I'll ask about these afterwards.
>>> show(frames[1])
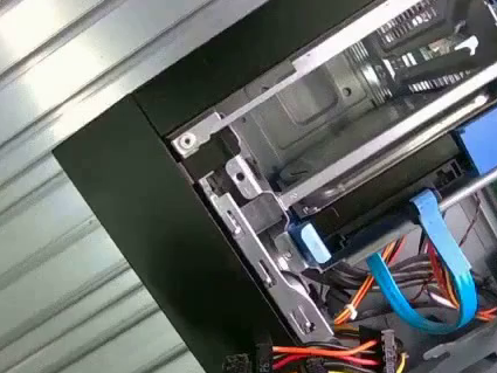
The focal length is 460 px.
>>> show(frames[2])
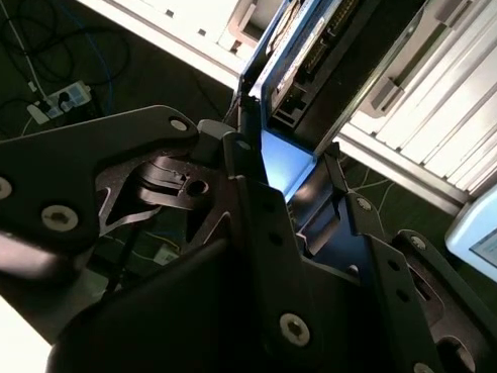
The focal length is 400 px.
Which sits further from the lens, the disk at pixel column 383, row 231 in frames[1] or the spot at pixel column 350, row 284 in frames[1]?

The spot at pixel column 350, row 284 in frames[1].

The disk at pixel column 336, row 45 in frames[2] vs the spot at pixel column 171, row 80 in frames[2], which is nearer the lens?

The disk at pixel column 336, row 45 in frames[2].

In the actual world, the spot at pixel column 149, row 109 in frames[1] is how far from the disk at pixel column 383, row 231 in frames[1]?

Roughly 0.103 metres.

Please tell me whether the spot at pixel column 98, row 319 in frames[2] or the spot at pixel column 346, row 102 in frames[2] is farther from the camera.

The spot at pixel column 346, row 102 in frames[2].

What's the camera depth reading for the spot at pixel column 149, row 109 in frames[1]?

Roughly 0.158 metres.

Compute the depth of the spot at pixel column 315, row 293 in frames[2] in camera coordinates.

Roughly 0.085 metres.

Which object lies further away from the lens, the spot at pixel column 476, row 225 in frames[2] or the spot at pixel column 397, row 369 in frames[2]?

The spot at pixel column 476, row 225 in frames[2].

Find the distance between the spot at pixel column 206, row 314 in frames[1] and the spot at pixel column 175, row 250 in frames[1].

Roughly 0.027 metres.

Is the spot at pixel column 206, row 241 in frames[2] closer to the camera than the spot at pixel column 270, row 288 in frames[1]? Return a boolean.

True

